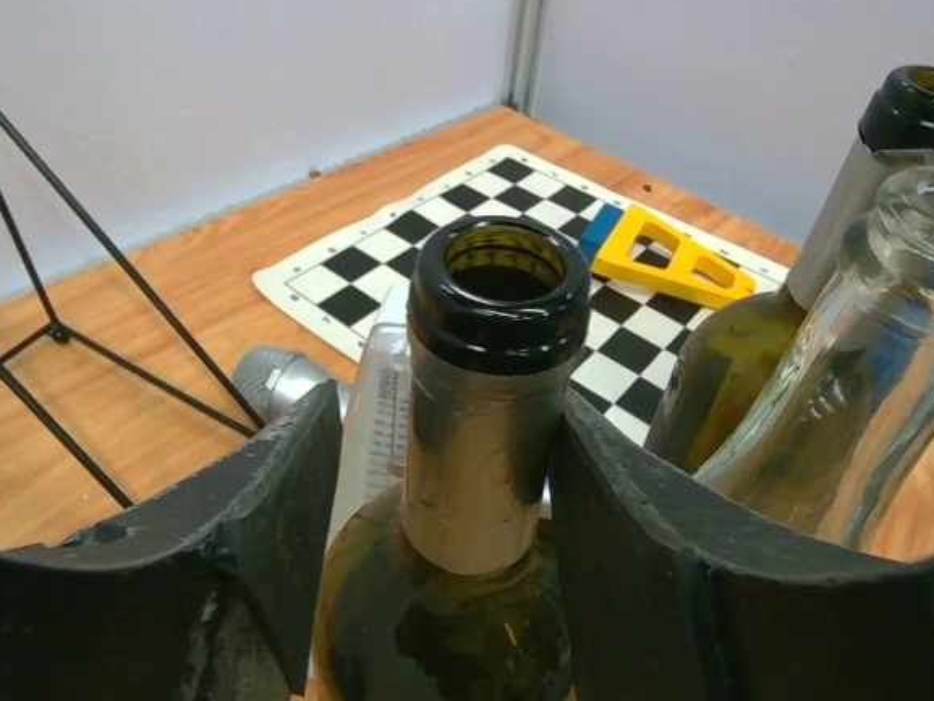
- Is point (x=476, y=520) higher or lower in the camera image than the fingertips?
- lower
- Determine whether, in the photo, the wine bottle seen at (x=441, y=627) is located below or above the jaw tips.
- below
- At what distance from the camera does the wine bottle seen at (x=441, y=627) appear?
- 0.140 m
